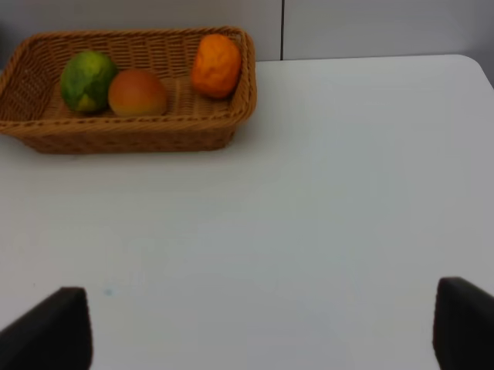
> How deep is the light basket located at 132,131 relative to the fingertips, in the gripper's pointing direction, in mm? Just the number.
375
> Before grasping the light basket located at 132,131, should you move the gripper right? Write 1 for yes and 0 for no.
0
